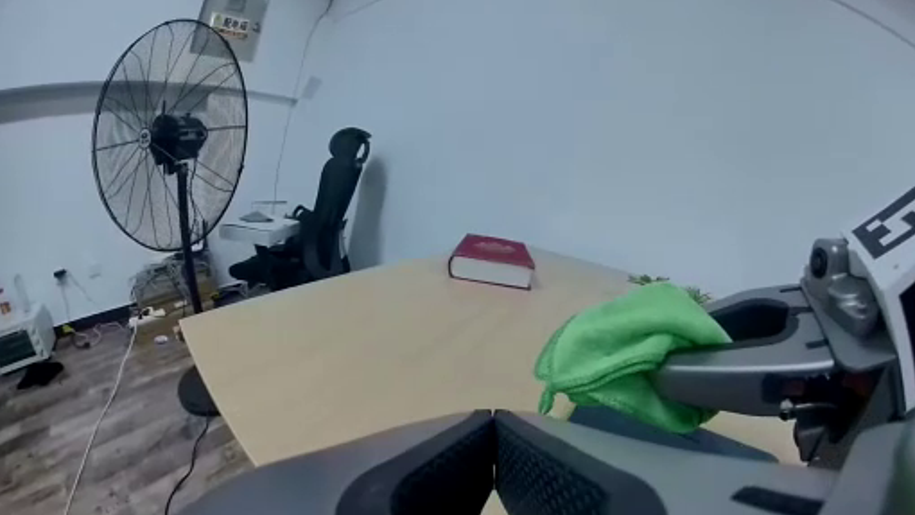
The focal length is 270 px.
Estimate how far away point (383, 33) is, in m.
1.252
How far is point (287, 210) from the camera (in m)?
1.799
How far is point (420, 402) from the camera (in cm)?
23.0
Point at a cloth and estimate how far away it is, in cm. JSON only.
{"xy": [601, 357], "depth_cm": 14.4}
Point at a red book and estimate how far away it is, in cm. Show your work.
Location: (497, 261)
Edges: (452, 254), (533, 267)
Size in pixels = sqrt((533 - 452)^2 + (267 - 254)^2) = 82 px
True size: about 16.8 cm
Depth = focal length * true size / size in pixels = 270 * 16.8 / 82 = 55.3 cm
